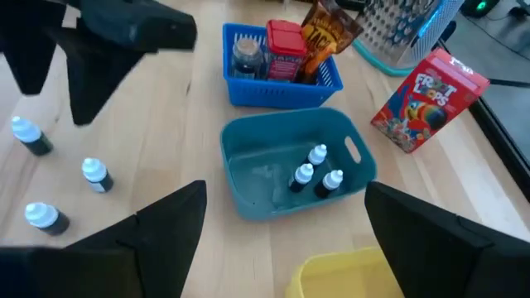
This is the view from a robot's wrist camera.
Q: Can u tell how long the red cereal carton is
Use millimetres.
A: 124 millimeters, roughly.
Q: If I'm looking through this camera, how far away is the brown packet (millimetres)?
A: Somewhere near 348 millimeters.
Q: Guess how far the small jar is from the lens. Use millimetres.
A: Approximately 343 millimeters.
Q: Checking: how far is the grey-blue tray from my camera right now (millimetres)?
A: Looks like 318 millimeters.
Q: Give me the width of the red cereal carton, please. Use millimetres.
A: I'd put it at 73 millimeters.
